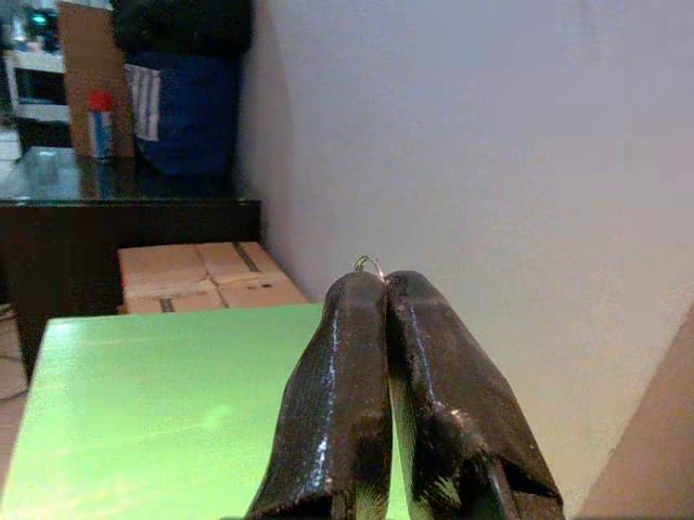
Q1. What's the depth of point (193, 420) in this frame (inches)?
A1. About 19.2 in.

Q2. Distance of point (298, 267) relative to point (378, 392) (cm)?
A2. I'd say 87.2 cm.

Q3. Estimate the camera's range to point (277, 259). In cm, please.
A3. Approximately 101.8 cm.

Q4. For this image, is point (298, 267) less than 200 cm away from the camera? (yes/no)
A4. Yes

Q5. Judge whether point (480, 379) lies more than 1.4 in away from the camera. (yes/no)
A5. Yes

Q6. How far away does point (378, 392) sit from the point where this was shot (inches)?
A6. About 2.4 in.

